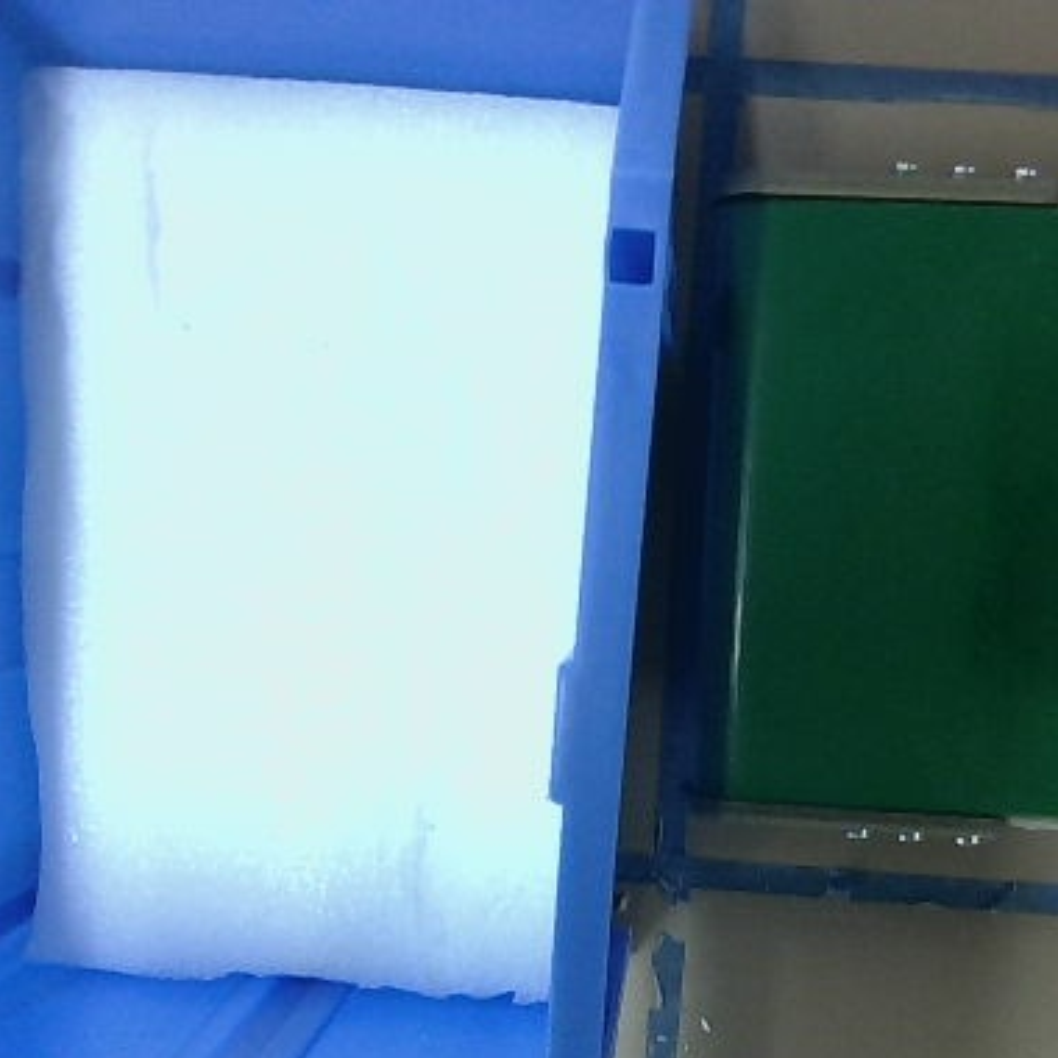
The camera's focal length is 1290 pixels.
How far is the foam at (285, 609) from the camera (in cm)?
36.8
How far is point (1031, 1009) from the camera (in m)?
0.408
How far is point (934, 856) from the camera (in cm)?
40.2
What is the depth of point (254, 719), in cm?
37.5
